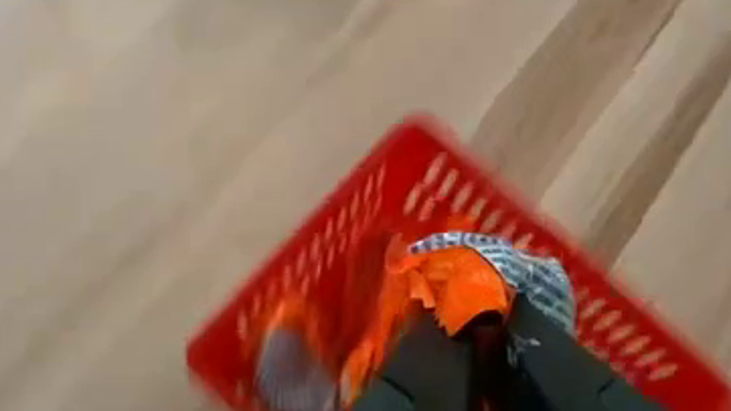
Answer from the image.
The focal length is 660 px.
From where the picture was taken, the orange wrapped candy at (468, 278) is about 10 cm away.
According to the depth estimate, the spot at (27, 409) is 24 cm from the camera.
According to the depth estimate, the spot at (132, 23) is 30 cm from the camera.
